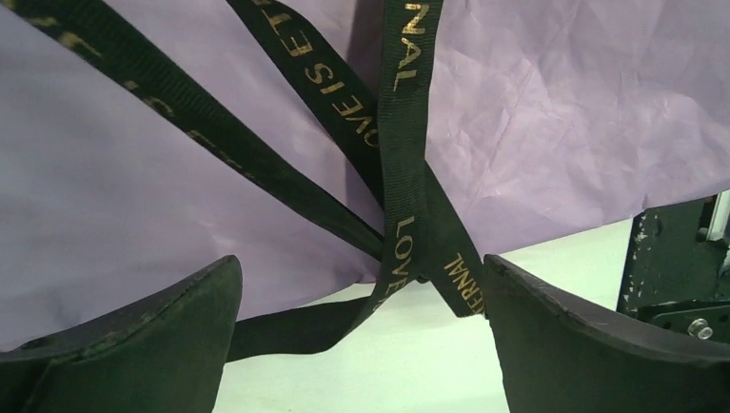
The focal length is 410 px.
The range from the camera to the spot at 450,277 is 19.6 cm.
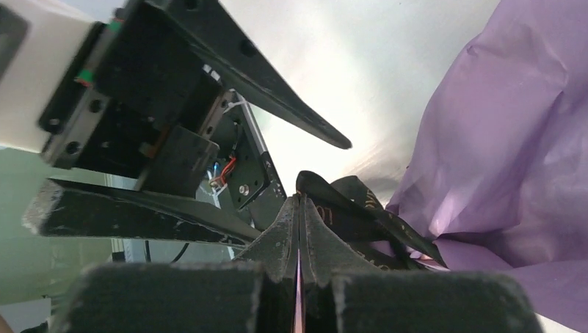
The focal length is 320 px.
The range from the camera to the spot at 281,194 is 37.5 cm.
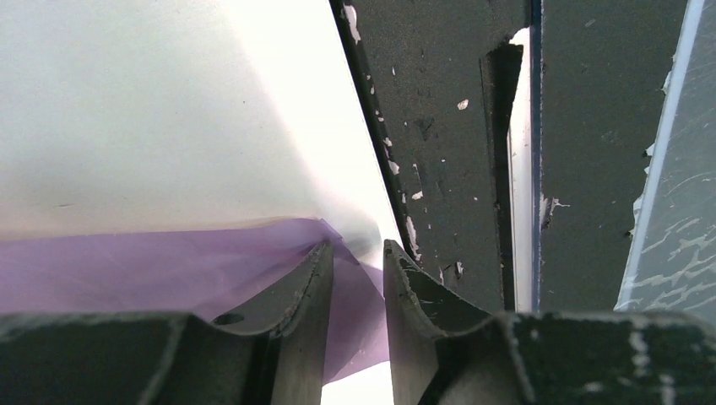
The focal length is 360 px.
The range from the camera to the spot at 555,118 is 14.2 cm.
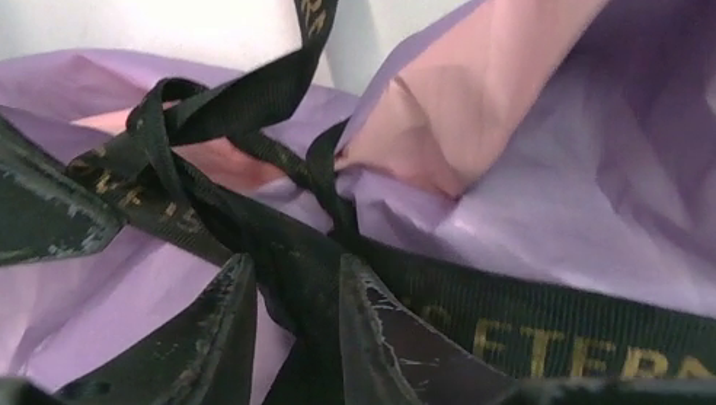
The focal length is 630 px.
The range from the camera to the spot at 444,227 is 13.0 cm.
